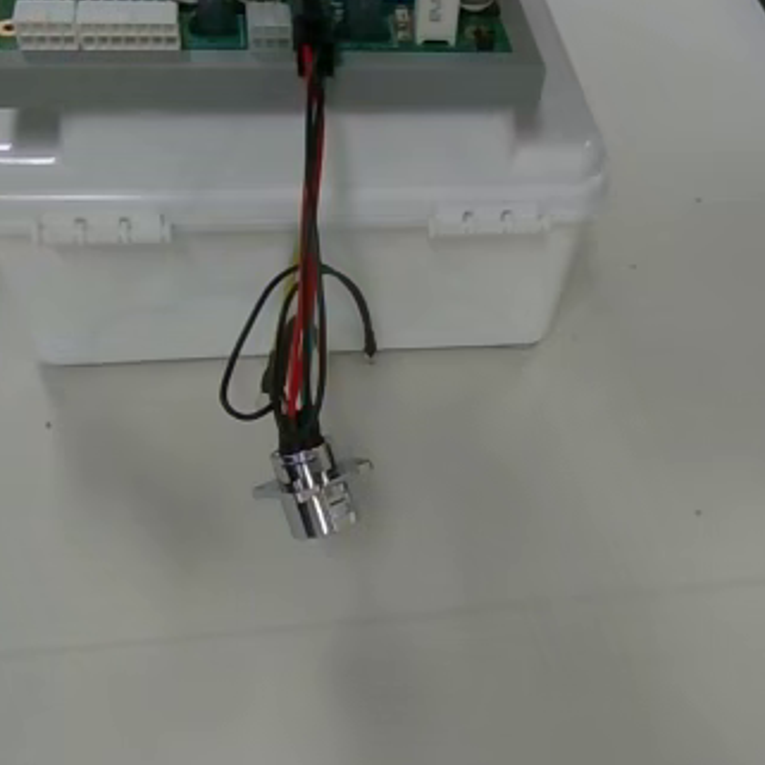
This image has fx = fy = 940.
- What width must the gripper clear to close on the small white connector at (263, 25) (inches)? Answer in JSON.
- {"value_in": 0.6}
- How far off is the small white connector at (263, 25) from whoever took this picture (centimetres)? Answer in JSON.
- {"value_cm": 30.8}
